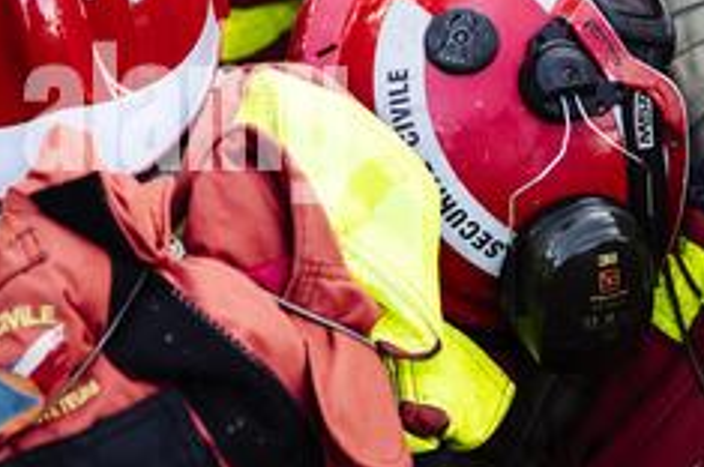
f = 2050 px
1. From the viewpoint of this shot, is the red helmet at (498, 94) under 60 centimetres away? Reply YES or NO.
NO
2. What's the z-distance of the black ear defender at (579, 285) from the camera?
134 centimetres
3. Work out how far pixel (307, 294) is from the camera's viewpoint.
123 centimetres
